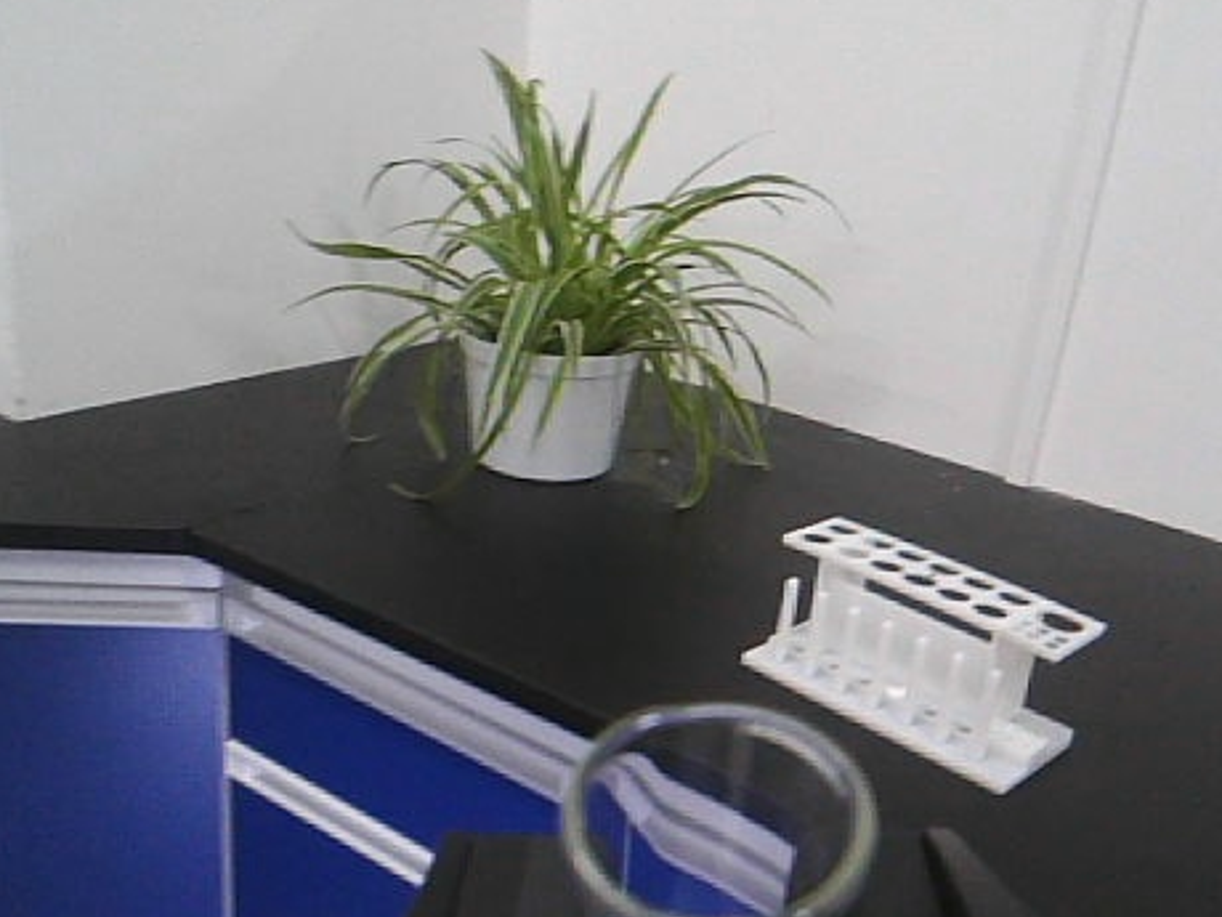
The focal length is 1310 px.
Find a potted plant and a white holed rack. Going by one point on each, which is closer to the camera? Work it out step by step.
Potted plant: at (564, 285), depth ≈ 115.4 cm
White holed rack: at (917, 644), depth ≈ 93.0 cm
Comparison: 93.0 < 115.4
Closer to the camera: white holed rack
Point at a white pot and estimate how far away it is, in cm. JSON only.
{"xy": [575, 447], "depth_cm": 125.6}
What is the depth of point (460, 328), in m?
1.24
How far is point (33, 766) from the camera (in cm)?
116.4
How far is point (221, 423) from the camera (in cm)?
130.1
